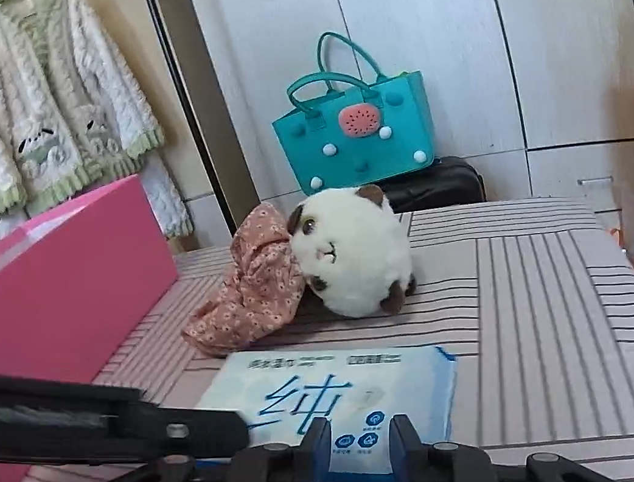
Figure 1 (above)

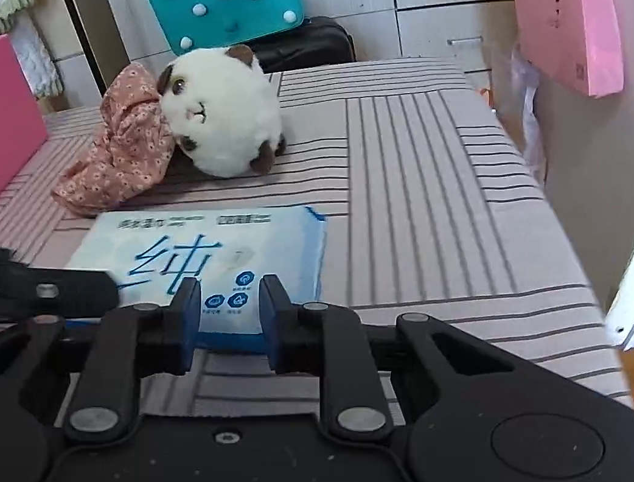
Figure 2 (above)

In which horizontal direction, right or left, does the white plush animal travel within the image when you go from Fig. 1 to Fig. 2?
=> left
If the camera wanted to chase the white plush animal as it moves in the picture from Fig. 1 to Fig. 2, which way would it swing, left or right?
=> left
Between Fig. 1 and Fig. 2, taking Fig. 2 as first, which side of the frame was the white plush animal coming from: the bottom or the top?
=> the top
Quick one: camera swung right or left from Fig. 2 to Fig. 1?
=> left
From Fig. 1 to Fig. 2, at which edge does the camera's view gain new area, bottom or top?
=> bottom
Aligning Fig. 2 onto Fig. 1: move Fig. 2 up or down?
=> down
